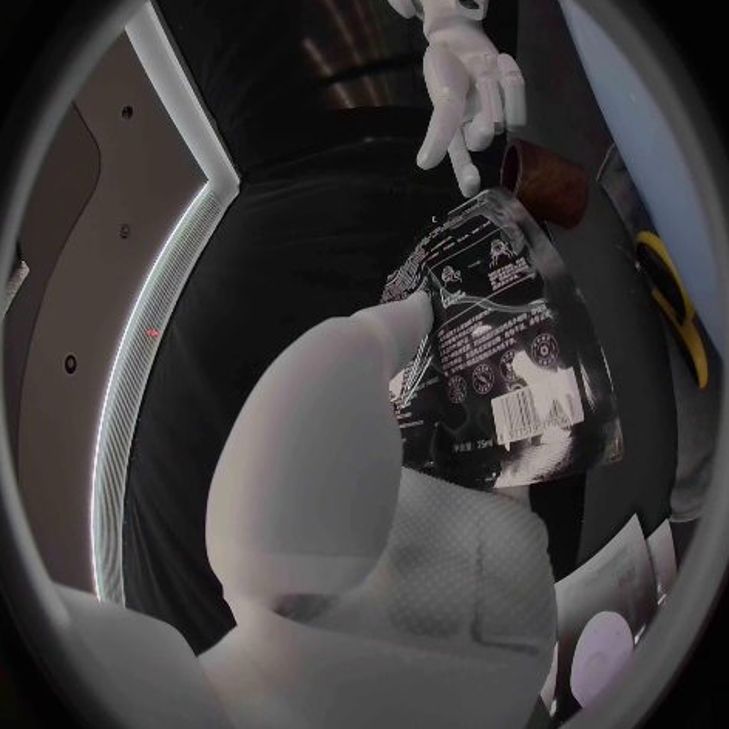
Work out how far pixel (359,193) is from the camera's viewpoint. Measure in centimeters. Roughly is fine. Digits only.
81

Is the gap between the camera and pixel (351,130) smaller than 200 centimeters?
Yes.

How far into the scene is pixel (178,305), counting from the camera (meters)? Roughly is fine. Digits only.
0.95

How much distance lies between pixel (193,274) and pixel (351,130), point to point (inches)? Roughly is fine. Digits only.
45

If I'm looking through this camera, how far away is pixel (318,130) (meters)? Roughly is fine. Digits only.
0.91

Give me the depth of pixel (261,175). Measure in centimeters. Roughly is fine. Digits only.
112

